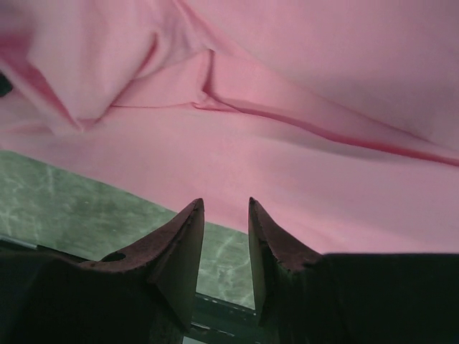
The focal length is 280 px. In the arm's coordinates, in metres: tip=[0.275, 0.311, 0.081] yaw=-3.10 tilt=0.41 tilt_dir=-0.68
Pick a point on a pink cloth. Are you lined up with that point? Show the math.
Pink cloth: at (311, 107)
Going straight down, the gripper lands at: (257, 144)
Gap right in the picture ~ 0.032 m
Gap up in the picture ~ 0.033 m
Picture right, in the arm's axes = (cos(yaw), sin(yaw)) = (cos(-3.10), sin(-3.10)) = (-0.999, -0.042)
Picture up, in the arm's axes = (-sin(yaw), cos(yaw)) = (0.042, -0.999)
Move = gap right * picture right + gap up * picture up = 0.032 * (-0.999, -0.042) + 0.033 * (0.042, -0.999) = (-0.031, -0.034) m
Target = tip + move = (0.275, 0.311) + (-0.031, -0.034) = (0.244, 0.277) m
Length of the move = sqrt((-0.031)**2 + (-0.034)**2) = 0.046 m
Lined up (within 0.02 m)? 0.046 >= 0.02, so no
